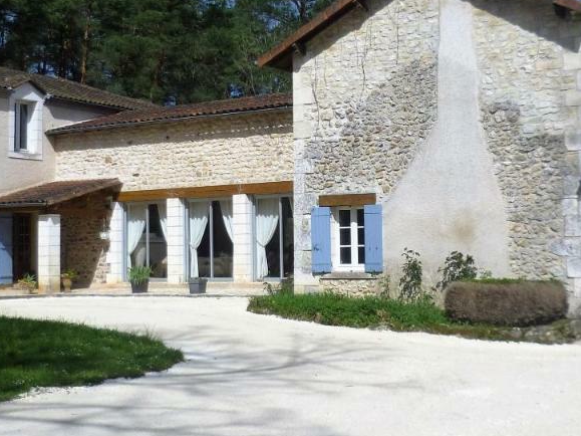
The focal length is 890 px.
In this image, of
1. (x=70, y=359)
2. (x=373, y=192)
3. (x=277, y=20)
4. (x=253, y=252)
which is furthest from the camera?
(x=277, y=20)

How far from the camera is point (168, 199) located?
19304mm

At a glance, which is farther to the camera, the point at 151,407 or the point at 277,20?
the point at 277,20

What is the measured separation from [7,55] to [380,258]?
23503 millimetres

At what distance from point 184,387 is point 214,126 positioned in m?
11.3

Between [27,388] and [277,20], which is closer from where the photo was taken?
[27,388]

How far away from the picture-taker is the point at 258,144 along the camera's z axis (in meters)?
18.1

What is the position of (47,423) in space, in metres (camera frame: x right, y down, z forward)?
(-1.72, 1.45, 6.42)

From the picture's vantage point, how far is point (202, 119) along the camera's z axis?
60.9 feet

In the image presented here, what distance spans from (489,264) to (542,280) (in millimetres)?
1020

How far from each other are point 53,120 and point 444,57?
11321 mm

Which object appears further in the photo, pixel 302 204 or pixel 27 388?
pixel 302 204

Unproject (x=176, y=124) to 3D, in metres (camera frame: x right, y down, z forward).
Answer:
(-2.45, -2.02, 19.04)

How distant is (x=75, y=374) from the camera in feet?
26.8

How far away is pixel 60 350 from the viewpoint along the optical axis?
9.43m

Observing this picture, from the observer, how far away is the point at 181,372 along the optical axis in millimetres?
8826

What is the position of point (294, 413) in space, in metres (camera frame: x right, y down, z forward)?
(0.03, 1.51, 6.95)

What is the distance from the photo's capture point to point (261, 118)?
58.7 ft

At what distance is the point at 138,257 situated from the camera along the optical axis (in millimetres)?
20100

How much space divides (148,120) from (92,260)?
3.59m

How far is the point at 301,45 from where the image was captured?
1595cm

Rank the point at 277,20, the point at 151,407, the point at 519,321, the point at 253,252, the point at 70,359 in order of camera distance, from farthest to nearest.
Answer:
the point at 277,20 → the point at 253,252 → the point at 519,321 → the point at 70,359 → the point at 151,407

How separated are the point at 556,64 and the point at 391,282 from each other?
4.43 metres
